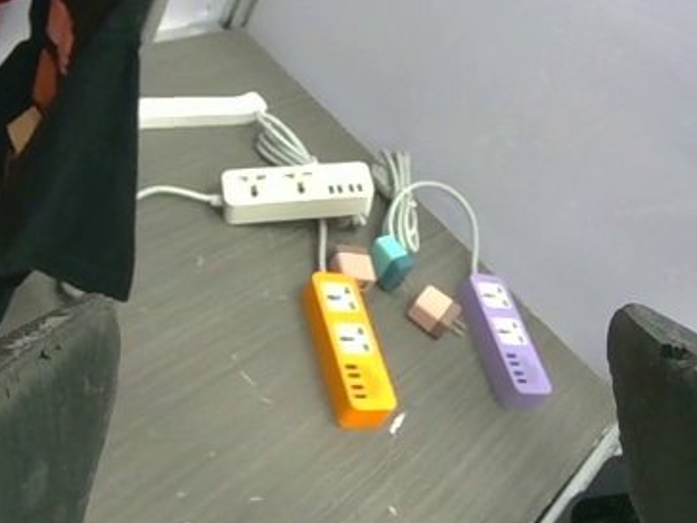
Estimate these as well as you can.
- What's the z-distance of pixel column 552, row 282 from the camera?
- Roughly 994 mm from the viewpoint.
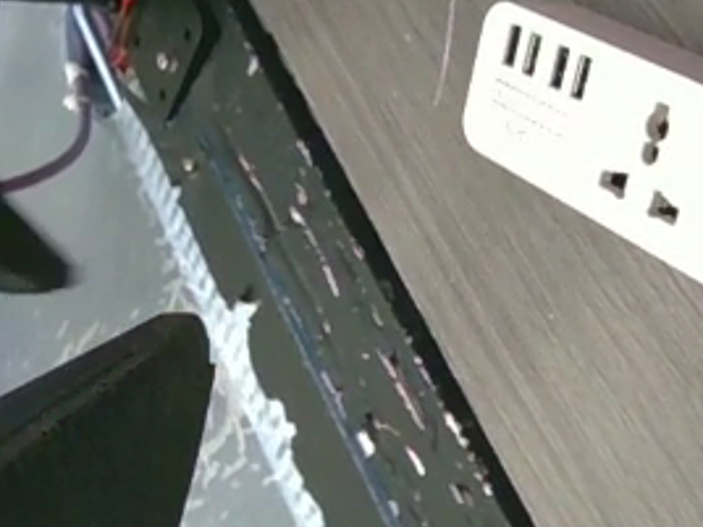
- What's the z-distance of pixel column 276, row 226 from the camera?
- Roughly 524 mm from the viewpoint.
